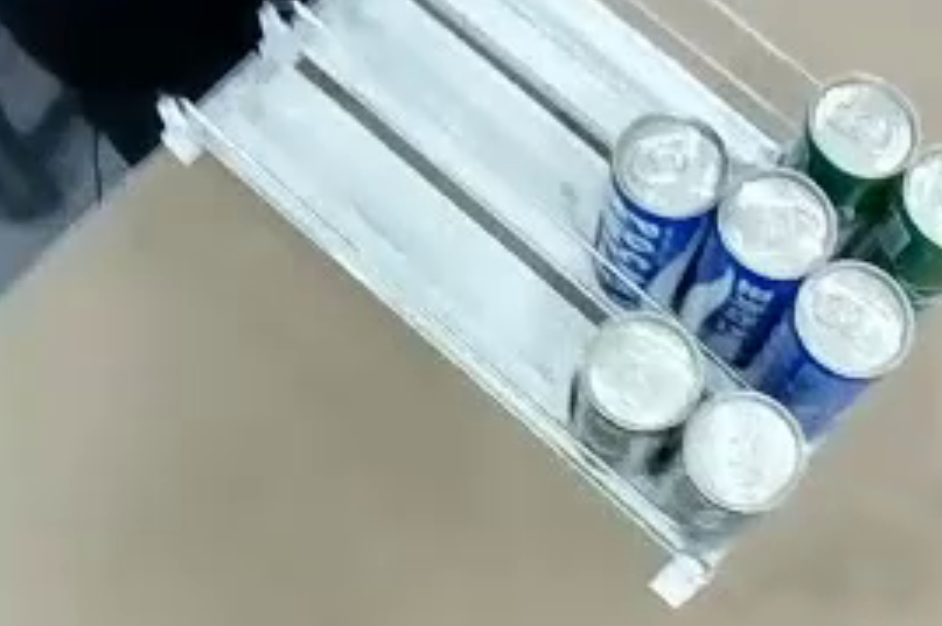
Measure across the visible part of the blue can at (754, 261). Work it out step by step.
True size ~ 4.5 cm
Edge pixels: (711, 230), (795, 292)
Apparent size = sqrt((795 - 711)**2 + (292 - 230)**2) = 104 px
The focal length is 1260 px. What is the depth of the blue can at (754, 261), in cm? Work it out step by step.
Distance from the camera = focal length * true size / apparent size = 1260 * 4.5 / 104 = 54.5 cm
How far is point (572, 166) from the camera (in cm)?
67.8
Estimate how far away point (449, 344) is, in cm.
65.3
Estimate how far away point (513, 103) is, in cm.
68.7
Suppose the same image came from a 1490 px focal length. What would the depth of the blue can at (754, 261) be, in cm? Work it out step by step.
Distance from the camera = focal length * true size / apparent size = 1490 * 4.5 / 104 = 64.5 cm
